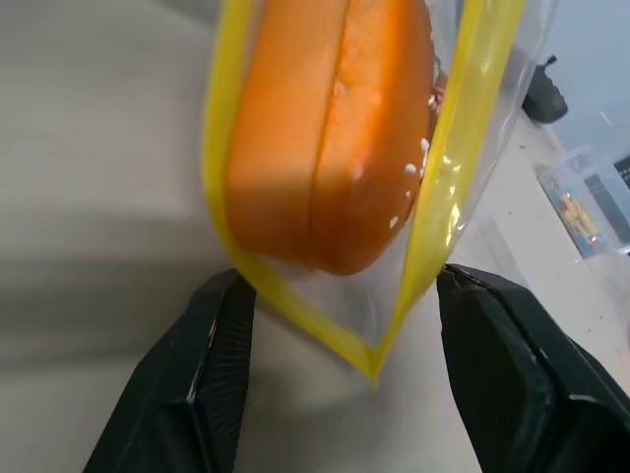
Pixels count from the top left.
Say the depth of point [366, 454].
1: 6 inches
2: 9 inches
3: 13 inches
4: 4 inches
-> 4
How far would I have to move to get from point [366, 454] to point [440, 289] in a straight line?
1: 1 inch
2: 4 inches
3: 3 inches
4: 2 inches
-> 4
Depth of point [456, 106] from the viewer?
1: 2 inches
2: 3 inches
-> 2
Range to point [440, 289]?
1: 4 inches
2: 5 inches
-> 1
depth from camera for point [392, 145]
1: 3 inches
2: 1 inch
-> 1
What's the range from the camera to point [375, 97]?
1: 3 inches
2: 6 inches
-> 1
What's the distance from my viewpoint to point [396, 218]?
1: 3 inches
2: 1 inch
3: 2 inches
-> 1
